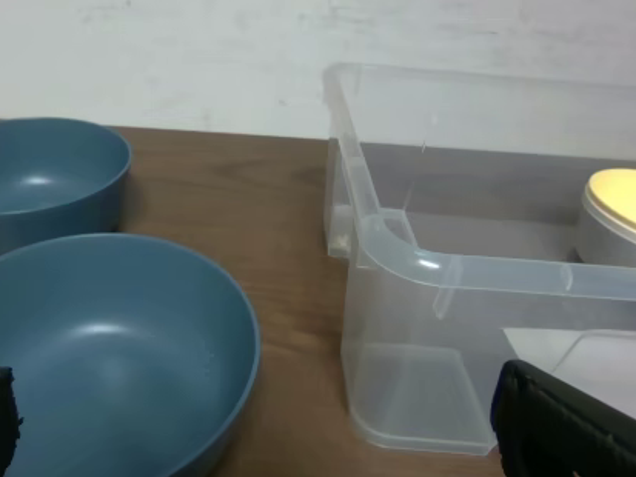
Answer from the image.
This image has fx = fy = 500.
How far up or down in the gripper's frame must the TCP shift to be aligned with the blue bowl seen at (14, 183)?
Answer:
106 mm down.
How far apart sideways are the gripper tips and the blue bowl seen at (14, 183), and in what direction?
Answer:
214 mm left.
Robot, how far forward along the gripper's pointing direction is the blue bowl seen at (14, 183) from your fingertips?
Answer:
Roughly 354 mm.
